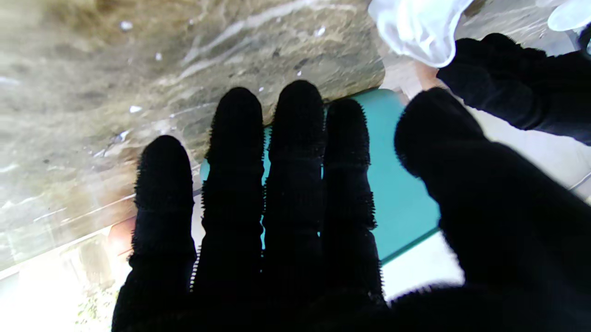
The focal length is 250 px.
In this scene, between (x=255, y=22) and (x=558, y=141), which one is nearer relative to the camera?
(x=255, y=22)

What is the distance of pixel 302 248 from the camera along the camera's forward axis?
0.086m

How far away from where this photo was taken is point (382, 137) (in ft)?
0.832

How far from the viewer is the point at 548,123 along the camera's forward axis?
144mm

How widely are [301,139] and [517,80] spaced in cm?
15.3

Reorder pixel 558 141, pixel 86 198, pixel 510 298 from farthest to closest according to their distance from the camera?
pixel 558 141 > pixel 86 198 > pixel 510 298

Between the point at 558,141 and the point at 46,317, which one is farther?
the point at 558,141

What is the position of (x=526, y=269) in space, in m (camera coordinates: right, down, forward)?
(0.043, 0.019, 0.045)

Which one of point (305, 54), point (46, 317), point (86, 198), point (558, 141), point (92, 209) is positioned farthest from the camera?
point (558, 141)

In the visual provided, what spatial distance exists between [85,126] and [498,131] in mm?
868

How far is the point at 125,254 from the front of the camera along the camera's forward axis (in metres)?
0.478

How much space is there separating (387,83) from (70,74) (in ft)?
0.939

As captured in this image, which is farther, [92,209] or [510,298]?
[92,209]

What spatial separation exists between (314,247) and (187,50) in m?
0.086

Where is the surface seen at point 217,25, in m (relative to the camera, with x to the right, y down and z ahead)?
(-0.024, -0.049, 0.088)

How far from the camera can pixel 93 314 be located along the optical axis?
17.86 inches

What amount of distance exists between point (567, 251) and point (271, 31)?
0.109 meters

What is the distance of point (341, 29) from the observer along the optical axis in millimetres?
126

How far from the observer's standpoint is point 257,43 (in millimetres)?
108

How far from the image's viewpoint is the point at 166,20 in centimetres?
7.7

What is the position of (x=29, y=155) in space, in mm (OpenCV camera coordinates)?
(-119, -4, 115)

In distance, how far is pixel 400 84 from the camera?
0.318 m

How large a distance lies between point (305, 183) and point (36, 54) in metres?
0.086
